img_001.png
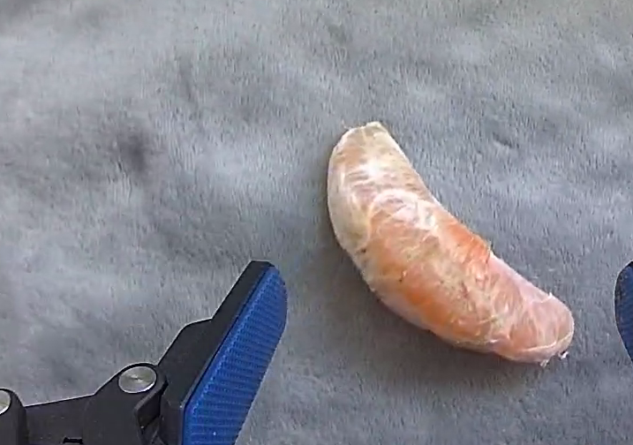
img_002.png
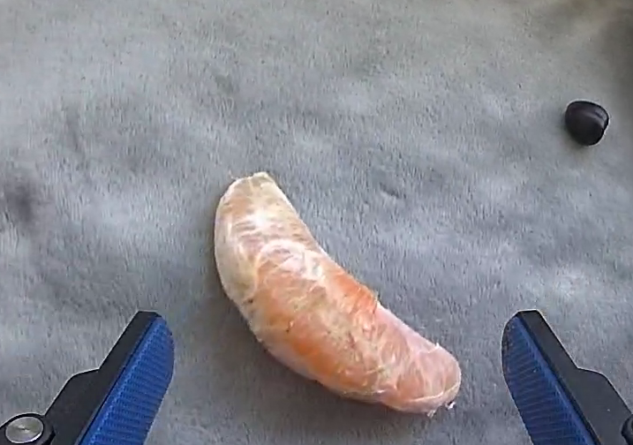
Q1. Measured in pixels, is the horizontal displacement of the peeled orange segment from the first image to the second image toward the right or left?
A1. left

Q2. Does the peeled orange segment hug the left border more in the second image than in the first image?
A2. yes

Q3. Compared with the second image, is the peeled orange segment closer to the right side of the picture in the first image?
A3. yes

